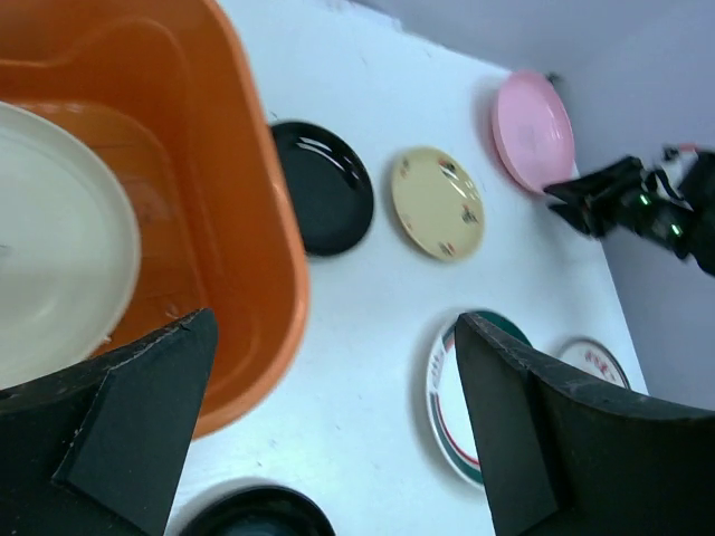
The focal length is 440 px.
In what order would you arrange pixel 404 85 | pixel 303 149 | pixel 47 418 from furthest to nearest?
pixel 404 85, pixel 303 149, pixel 47 418

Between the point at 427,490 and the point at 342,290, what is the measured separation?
22.1 centimetres

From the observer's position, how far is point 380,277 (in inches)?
19.10

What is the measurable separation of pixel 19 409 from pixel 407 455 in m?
0.425

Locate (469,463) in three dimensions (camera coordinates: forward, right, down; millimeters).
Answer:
(467, 129, 205)

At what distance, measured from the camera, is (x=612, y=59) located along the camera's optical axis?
78.9 cm

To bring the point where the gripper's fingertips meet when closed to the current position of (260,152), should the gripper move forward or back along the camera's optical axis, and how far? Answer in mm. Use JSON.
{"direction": "forward", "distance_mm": 103}

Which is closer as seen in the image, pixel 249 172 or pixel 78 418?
pixel 78 418

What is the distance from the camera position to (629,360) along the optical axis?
707 millimetres

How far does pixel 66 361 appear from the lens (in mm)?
263

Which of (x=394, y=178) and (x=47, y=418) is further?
(x=394, y=178)

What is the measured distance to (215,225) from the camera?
1.066 ft

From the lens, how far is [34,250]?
274 millimetres

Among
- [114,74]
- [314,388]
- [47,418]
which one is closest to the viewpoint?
[47,418]

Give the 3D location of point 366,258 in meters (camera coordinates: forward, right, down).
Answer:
(0.482, 0.020, -0.015)

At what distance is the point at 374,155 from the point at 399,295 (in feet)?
0.566

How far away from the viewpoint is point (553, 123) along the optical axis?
779 millimetres

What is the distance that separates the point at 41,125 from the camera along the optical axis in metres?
0.282

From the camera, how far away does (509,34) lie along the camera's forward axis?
71.7 cm

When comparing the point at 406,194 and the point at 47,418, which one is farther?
the point at 406,194

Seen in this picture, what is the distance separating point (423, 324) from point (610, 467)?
444 millimetres

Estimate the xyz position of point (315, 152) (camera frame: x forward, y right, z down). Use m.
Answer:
(0.474, -0.036, -0.130)

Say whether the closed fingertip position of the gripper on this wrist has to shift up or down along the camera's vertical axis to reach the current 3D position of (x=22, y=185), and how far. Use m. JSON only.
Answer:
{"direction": "up", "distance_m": 0.072}

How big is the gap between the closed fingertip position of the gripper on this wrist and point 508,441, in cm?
6.9

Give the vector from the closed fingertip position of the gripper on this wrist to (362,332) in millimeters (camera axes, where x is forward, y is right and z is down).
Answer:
(305, 19, 45)

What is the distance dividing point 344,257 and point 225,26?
0.256 meters
